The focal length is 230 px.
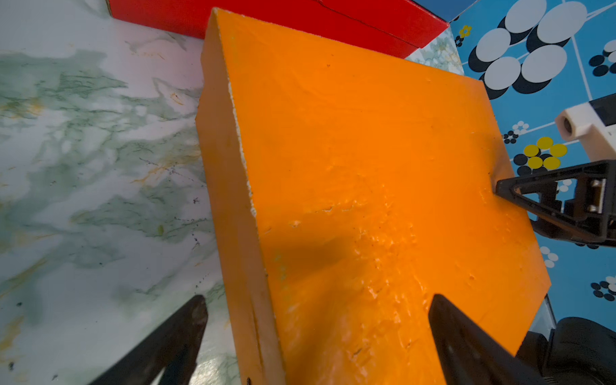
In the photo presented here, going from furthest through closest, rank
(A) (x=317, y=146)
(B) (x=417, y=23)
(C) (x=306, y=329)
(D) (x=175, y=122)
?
(B) (x=417, y=23), (D) (x=175, y=122), (A) (x=317, y=146), (C) (x=306, y=329)

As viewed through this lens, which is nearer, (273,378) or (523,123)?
(273,378)

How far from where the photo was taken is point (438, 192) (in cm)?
18.7

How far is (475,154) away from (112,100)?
1.118 ft

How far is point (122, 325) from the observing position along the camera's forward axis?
0.16 metres

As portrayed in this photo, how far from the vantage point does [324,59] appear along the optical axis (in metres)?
0.15

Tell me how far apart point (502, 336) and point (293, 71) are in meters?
0.26

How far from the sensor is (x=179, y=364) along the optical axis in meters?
0.09

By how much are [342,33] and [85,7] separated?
230 mm

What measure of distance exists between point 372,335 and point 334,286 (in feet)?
0.11

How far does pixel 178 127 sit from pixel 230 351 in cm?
18.1

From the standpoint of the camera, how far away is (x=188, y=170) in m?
0.20

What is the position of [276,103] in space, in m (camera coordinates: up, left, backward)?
(0.047, 0.017, -0.124)

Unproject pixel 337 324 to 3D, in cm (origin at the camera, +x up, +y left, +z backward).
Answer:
(-6.1, -1.5, -11.6)

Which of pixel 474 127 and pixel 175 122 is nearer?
pixel 175 122

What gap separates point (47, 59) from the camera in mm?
161

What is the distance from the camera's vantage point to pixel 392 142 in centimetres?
16.9

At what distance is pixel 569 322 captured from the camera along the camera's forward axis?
32.4 centimetres

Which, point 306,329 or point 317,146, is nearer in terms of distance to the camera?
point 306,329

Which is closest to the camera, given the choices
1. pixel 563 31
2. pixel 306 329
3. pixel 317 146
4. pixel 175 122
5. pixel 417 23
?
pixel 306 329

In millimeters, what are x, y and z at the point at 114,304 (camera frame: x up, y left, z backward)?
(-69, 129, -160)

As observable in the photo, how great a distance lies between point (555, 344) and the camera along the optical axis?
0.31 meters

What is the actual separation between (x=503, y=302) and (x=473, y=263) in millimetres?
50
